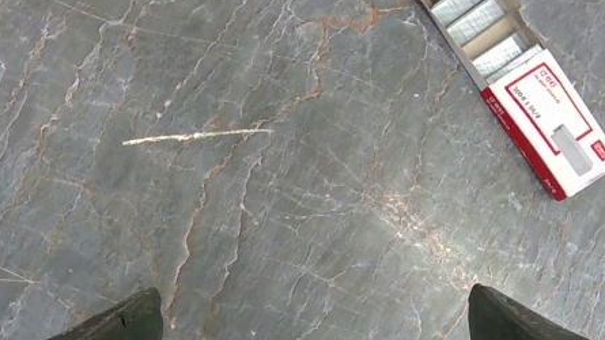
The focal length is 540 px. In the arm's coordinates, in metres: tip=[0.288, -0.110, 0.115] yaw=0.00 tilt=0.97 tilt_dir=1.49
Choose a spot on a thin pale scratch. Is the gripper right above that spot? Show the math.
Thin pale scratch: at (245, 131)
Going straight down, the gripper lands at: (290, 296)
Gap right in the picture ≈ -0.022 m
Gap up in the picture ≈ 0.079 m
Picture right, in the arm's axes = (cos(yaw), sin(yaw)) = (cos(0.00), sin(0.00)) = (1.000, 0.000)
Picture up, in the arm's axes = (-sin(yaw), cos(yaw)) = (0.000, 1.000)
Move = gap right × picture right + gap up × picture up = -0.022 × (1.000, 0.000) + 0.079 × (0.000, 1.000) = (-0.022, 0.079) m
Target = tip + move = (0.288, -0.110) + (-0.022, 0.079) = (0.266, -0.031) m
Distance to move = √((-0.022)² + 0.079²) = 0.082 m
Lined up (within 0.02 m)? 0.082 ≥ 0.02, so no
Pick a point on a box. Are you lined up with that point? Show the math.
Box: at (471, 2)
Going straight down, the gripper lands at: (290, 296)
Gap right in the picture ≈ 0.093 m
Gap up in the picture ≈ 0.151 m
Picture right, in the arm's axes = (cos(yaw), sin(yaw)) = (cos(0.00), sin(0.00)) = (1.000, 0.000)
Picture up, in the arm's axes = (-sin(yaw), cos(yaw)) = (0.000, 1.000)
Move = gap right × picture right + gap up × picture up = 0.093 × (1.000, 0.000) + 0.151 × (0.000, 1.000) = (0.093, 0.151) m
Target = tip + move = (0.288, -0.110) + (0.093, 0.151) = (0.381, 0.041) m
Distance to move = √(0.093² + 0.151²) = 0.177 m
Lined up (within 0.02 m)? 0.177 ≥ 0.02, so no
